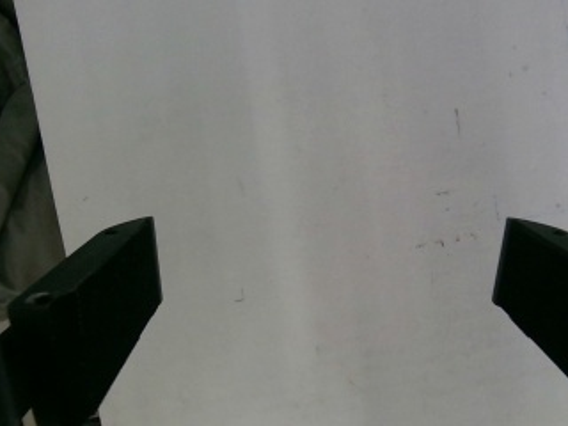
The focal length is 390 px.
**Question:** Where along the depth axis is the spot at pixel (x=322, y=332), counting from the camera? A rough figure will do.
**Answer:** Looks like 0.22 m.

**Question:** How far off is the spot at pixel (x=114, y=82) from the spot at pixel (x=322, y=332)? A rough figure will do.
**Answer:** Somewhere around 0.19 m.

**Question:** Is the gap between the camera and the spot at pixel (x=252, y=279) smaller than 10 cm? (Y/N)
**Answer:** N

